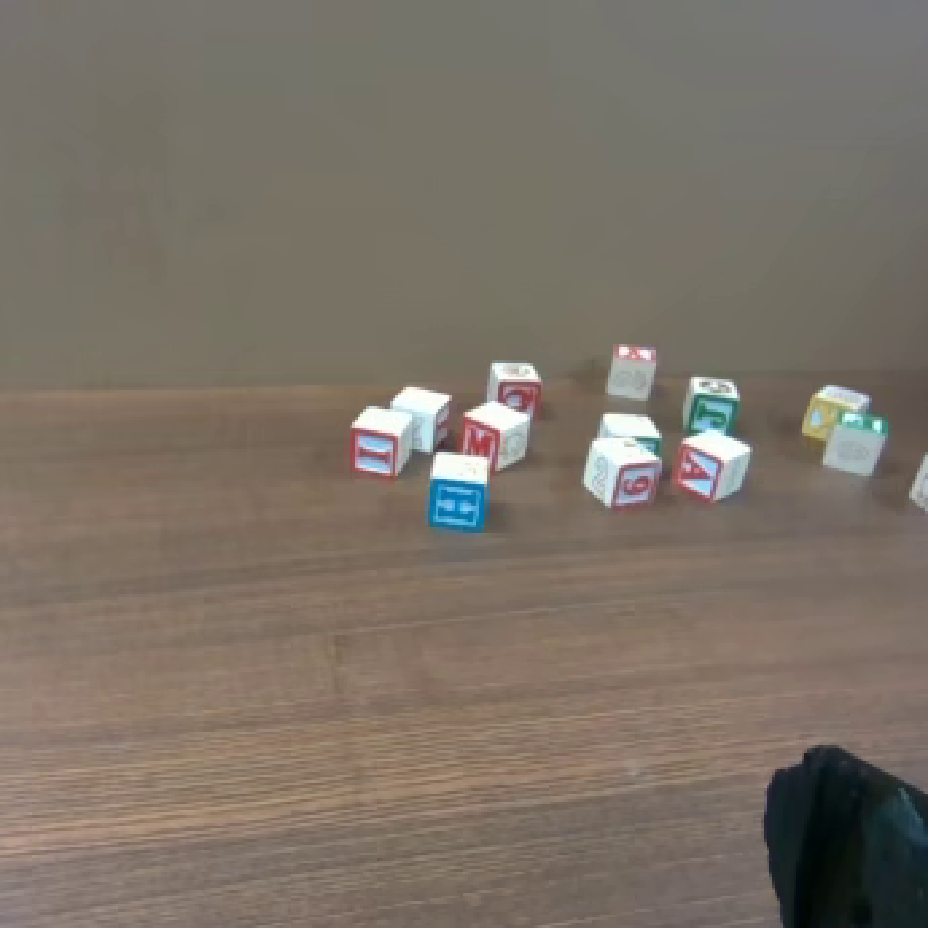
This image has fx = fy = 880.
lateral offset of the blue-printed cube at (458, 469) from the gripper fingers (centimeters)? It comes to 4.2 centimeters right.
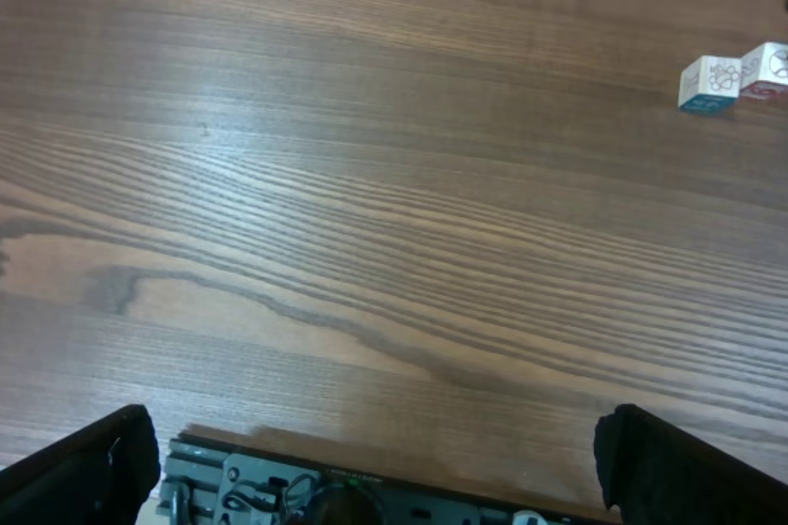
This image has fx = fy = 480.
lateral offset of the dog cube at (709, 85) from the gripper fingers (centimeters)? It comes to 24.8 centimeters right.
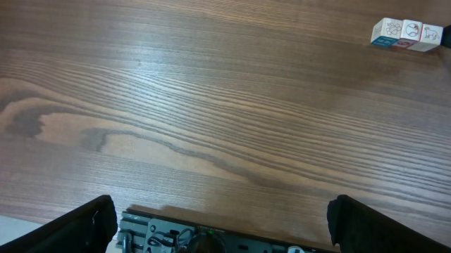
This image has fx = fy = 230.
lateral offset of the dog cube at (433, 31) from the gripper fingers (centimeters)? It comes to 32.1 centimeters right.
